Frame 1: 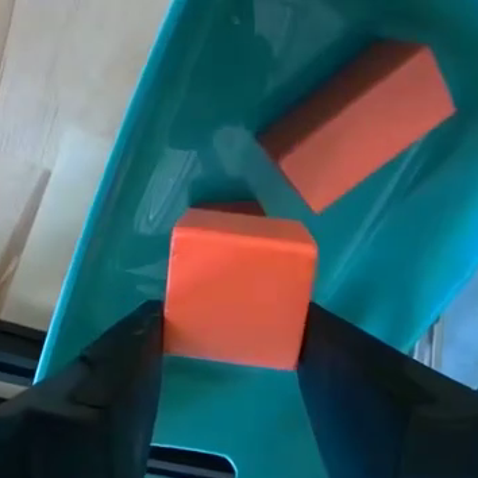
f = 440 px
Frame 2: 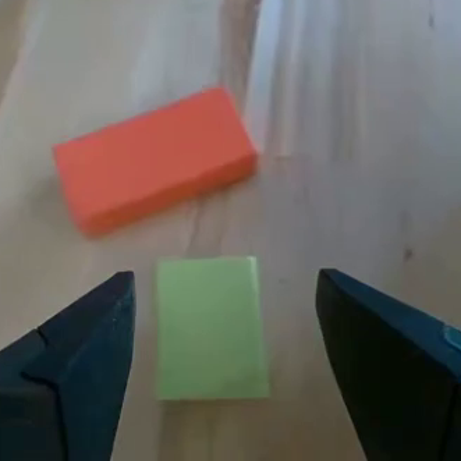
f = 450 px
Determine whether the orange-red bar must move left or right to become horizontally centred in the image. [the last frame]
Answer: Right.
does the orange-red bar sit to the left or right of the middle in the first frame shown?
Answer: Right.
